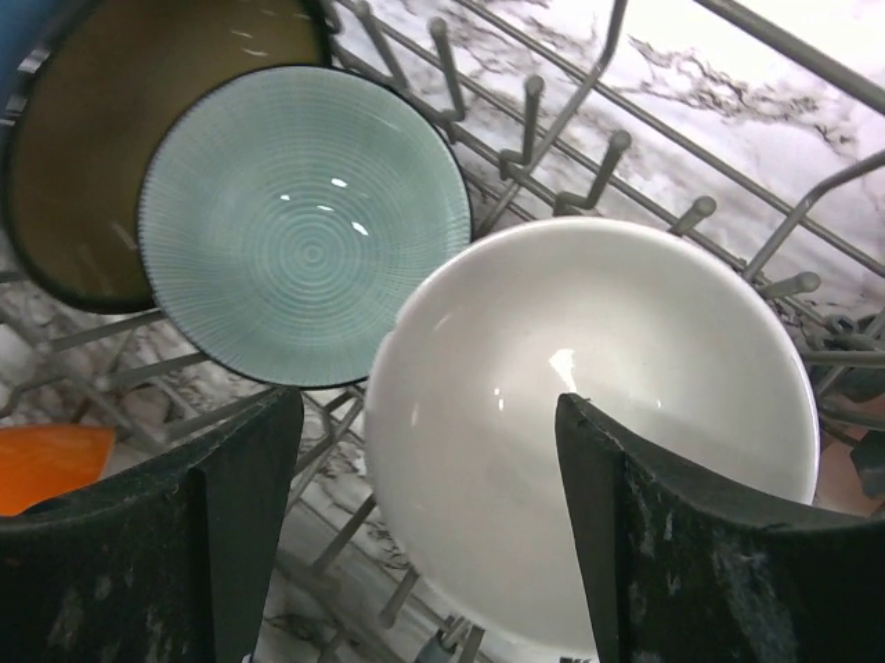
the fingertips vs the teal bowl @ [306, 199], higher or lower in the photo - lower
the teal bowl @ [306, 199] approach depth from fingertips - 0.096 m
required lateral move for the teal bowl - left
